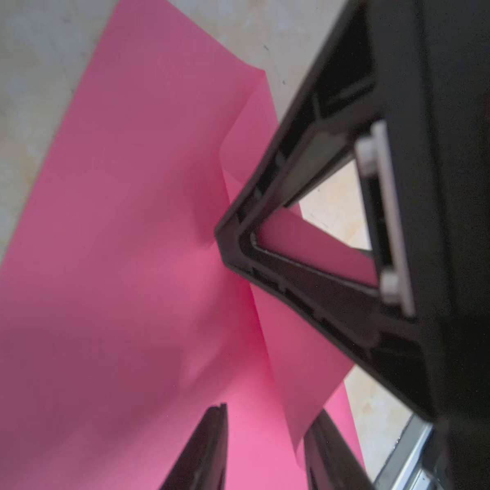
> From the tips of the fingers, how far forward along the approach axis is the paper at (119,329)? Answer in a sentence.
It's 1.7 cm.
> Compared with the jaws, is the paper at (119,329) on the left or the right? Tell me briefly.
Left, no doubt.
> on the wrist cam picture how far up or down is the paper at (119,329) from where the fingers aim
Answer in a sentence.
Offset is 1.9 cm up.
